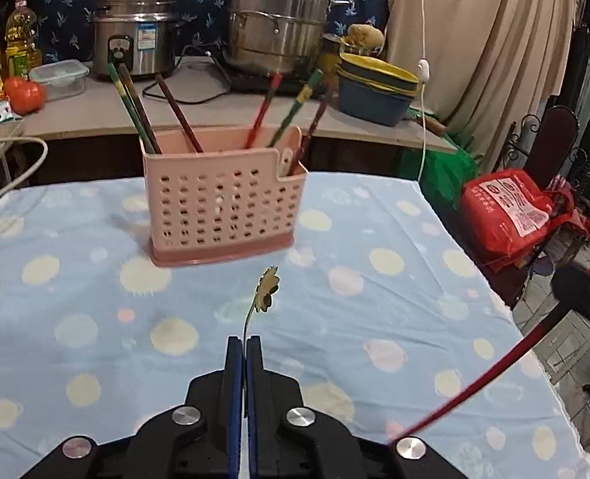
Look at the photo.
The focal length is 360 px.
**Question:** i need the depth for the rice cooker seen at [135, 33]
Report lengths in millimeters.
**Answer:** 722 mm.

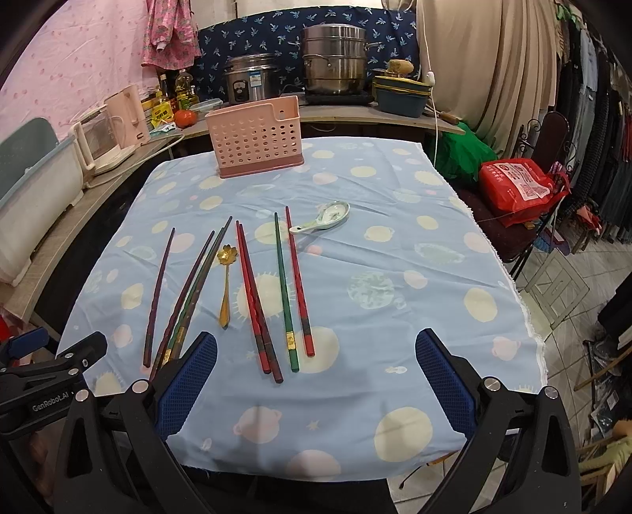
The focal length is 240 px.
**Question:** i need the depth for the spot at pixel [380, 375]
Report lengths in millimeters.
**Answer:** 201 mm.

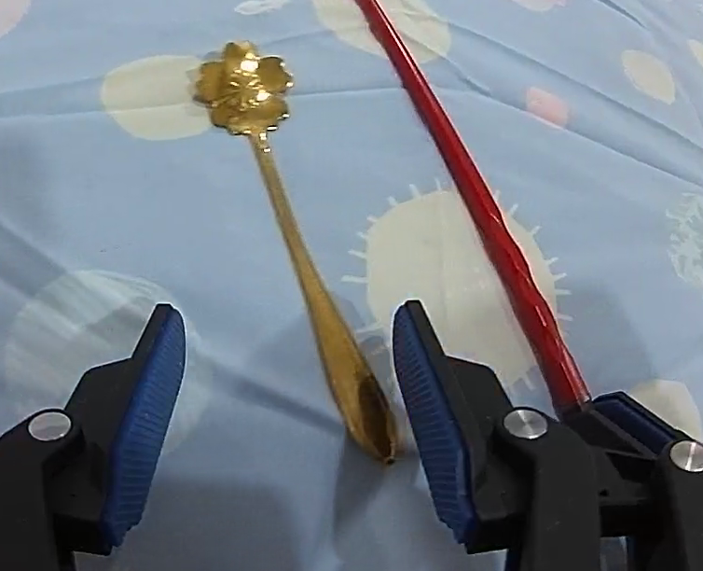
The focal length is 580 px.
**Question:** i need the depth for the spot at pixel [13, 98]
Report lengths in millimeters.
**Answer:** 133 mm.

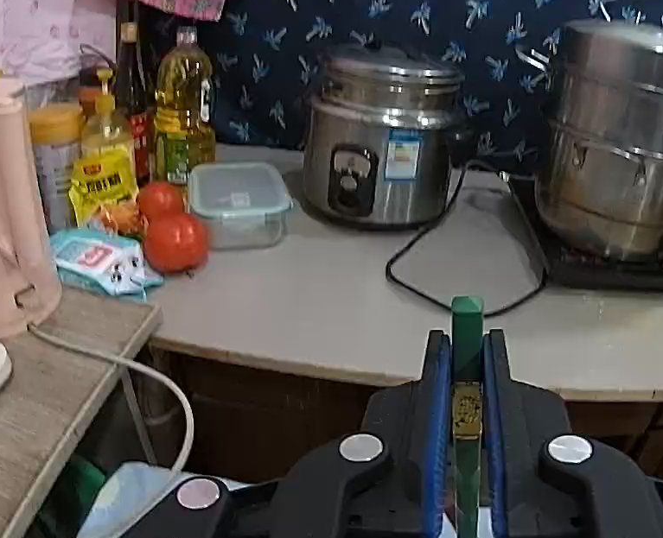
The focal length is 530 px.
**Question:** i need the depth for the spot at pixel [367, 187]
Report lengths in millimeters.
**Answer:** 763 mm.

